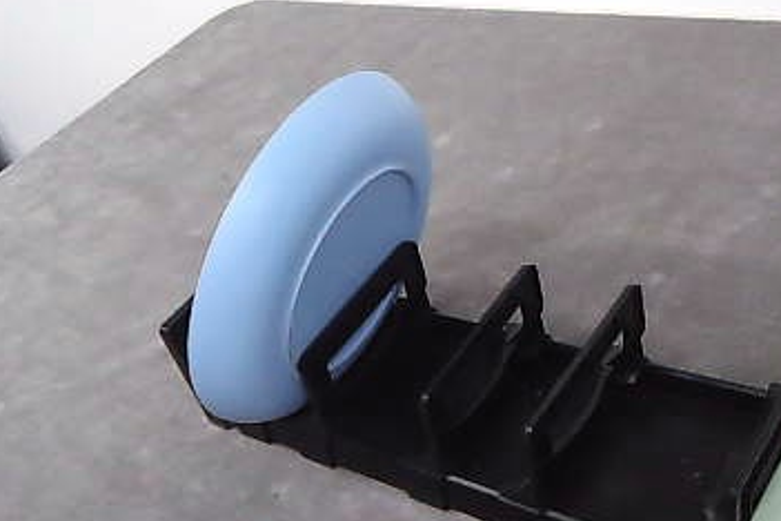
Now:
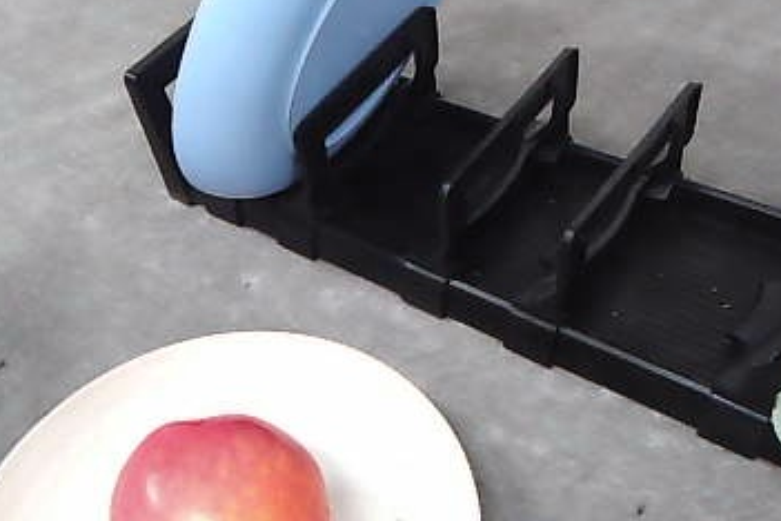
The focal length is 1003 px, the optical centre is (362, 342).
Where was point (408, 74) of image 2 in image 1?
[404, 295]
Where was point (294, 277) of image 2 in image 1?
[317, 484]
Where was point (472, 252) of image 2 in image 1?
[470, 447]
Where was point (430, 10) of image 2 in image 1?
[411, 244]
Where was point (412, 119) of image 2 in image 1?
[413, 332]
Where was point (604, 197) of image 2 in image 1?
[557, 393]
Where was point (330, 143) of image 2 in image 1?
[333, 367]
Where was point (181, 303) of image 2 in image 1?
[219, 519]
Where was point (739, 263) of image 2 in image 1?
[707, 435]
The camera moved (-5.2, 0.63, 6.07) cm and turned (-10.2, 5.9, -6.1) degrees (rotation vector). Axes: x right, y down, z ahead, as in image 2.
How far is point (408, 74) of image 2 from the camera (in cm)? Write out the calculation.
In image 1: (404, 295)
Lens distortion: small
Without the rotation = (404, 295) rotated by (10.2, -5.9, 6.1) degrees = (315, 112)
Disparity in x = 315 − 408 = -93 px
Pixels from centre = 315 − 362 = -47 px
Depth = (focal length × move right − pixels from centre × move ahead) ÷ disparity = (1003 × (-5.2) − (-47) × 6.07) ÷ (-93) = (-5215.6 − (-285.29)) ÷ (-93) = -4930.31 ÷ (-93) = 53.0 cm
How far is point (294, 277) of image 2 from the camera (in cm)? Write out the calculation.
In image 1: (317, 484)
Lens distortion: small
Without the rotation = (317, 484) rotated by (10.2, -5.9, 6.1) degrees = (208, 294)
Disparity in x = 208 − 294 = -86 px
Pixels from centre = 208 − 362 = -154 px
Depth = (focal length × move right − pixels from centre × move ahead) ÷ disparity = (1003 × (-5.2) − (-154) × 6.07) ÷ (-86) = (-5215.6 − (-934.78)) ÷ (-86) = -4280.82 ÷ (-86) = 49.8 cm
